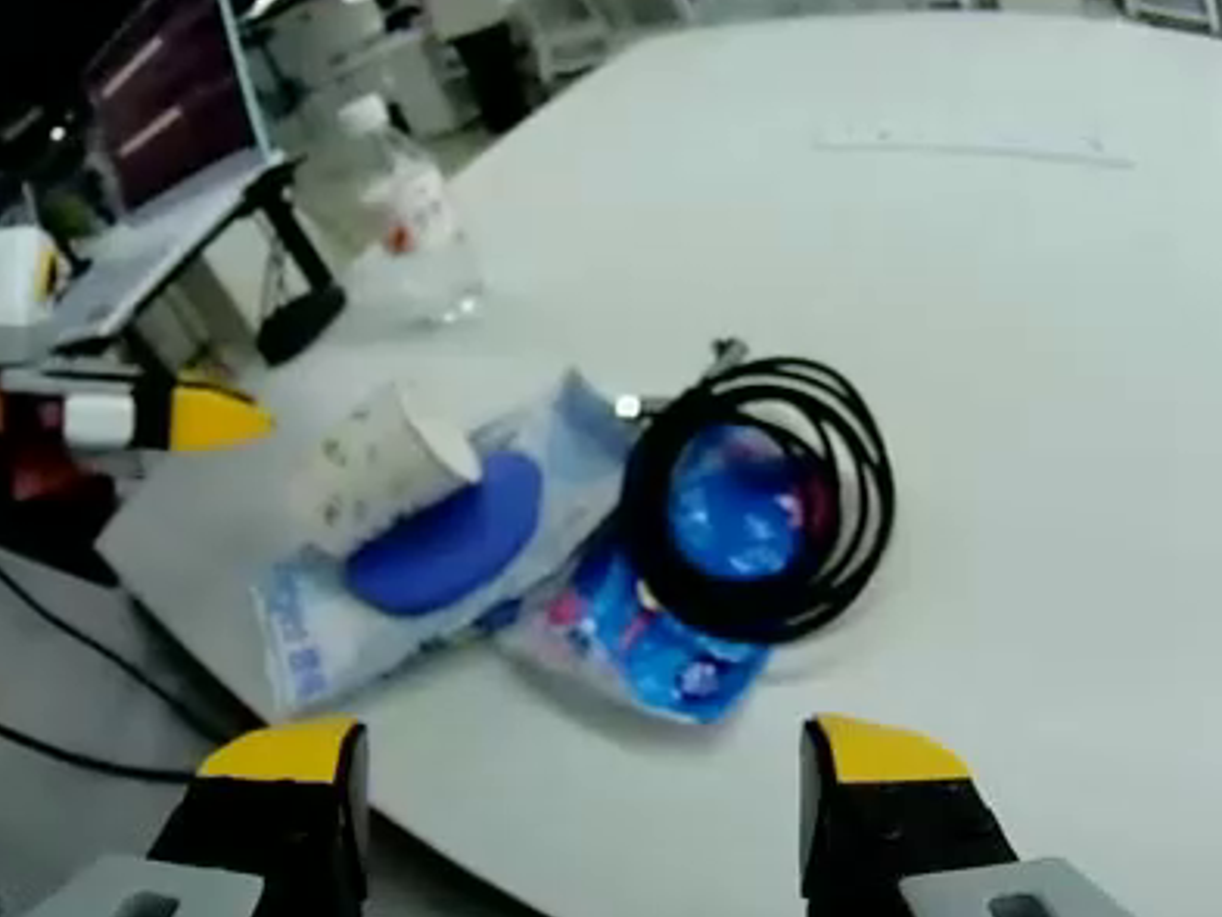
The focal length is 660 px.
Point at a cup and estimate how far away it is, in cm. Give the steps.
Location: (390, 458)
Opposite edges: (347, 418), (402, 515)
Size in pixels = sqrt((402 - 347)^2 + (515 - 418)^2) = 112 px
True size: about 5.1 cm
Depth = focal length * true size / size in pixels = 660 * 5.1 / 112 = 30.1 cm
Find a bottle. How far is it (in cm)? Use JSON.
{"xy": [396, 178], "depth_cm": 40.8}
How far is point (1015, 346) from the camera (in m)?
0.273
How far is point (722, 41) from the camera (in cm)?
90.6
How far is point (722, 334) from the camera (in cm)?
36.0
